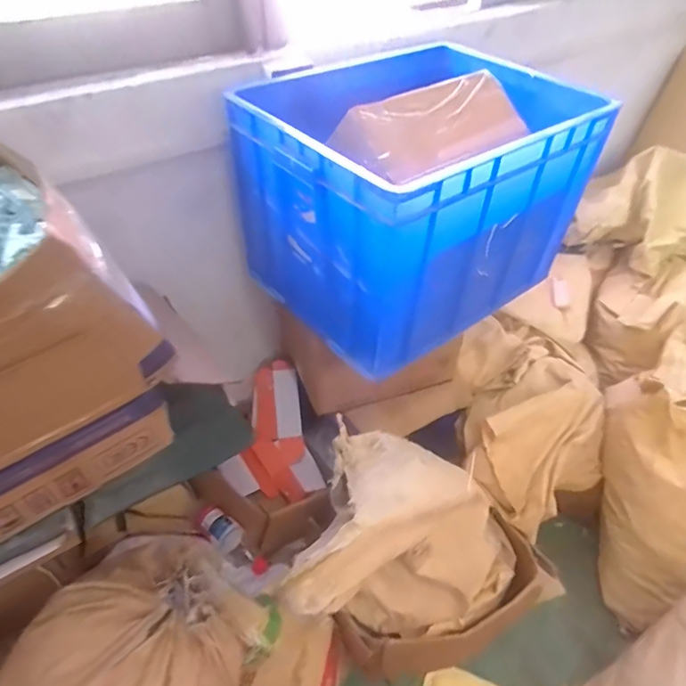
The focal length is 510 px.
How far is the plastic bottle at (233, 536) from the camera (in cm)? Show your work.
Endpoints: (201, 509), (264, 572)
Real size ≈ 19.4 cm
Size in the image = √((264 - 201)² + (572 - 509)²) = 89 px
Depth = focal length × real size / size in the image = 510 × 19.4 / 89 = 111.2 cm
